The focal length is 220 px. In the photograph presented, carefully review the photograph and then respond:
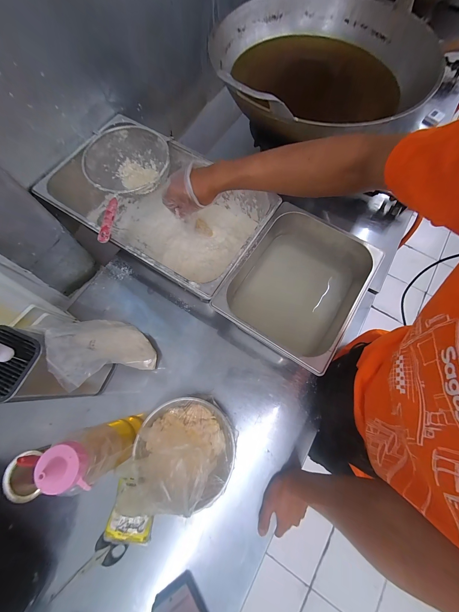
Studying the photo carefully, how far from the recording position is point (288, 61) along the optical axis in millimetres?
668

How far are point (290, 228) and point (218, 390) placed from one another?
456mm

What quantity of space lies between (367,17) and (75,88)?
0.754 metres

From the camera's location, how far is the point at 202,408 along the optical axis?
18.82 inches

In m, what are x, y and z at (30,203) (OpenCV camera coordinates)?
(-0.389, -0.199, 0.458)

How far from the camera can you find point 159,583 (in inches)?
16.39

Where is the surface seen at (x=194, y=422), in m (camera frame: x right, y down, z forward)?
(-0.074, 0.255, 0.479)

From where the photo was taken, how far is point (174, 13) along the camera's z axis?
24.95 inches

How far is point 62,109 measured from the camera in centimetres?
54.5

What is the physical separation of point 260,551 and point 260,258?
0.656m

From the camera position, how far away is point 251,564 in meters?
0.421

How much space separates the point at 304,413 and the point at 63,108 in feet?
2.961

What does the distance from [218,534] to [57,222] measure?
2.447 ft

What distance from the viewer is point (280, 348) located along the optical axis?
427 millimetres

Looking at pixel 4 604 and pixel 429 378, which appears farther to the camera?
pixel 4 604

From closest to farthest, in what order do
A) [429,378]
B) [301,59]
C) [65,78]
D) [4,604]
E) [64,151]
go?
[429,378] → [4,604] → [65,78] → [64,151] → [301,59]

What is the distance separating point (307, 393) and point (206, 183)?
0.507m

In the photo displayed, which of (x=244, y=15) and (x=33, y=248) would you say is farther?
(x=244, y=15)

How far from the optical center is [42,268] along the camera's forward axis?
0.519m

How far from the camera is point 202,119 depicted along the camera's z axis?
2.935 ft

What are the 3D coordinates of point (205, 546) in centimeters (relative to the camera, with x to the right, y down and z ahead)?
(-4.8, 49.4, 44.3)

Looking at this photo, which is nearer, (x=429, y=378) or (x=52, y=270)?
(x=429, y=378)

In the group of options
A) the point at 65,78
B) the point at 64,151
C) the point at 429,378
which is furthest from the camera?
the point at 64,151
